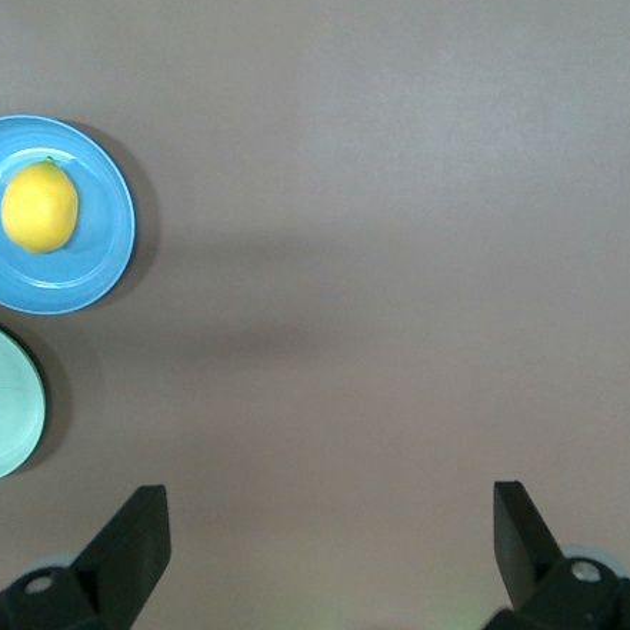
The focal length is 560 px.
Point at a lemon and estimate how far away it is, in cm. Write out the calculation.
Location: (42, 206)
Edges: (39, 163), (39, 253)
Apparent span = 253 - 163 = 90 px
True span ~ 8.5 cm
Distance = focal length * true span / apparent span = 560 * 8.5 / 90 = 52.9 cm
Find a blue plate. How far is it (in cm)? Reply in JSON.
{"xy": [100, 236], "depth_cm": 56.8}
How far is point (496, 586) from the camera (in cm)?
65.3
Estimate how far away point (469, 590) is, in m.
0.655
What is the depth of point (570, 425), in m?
0.617
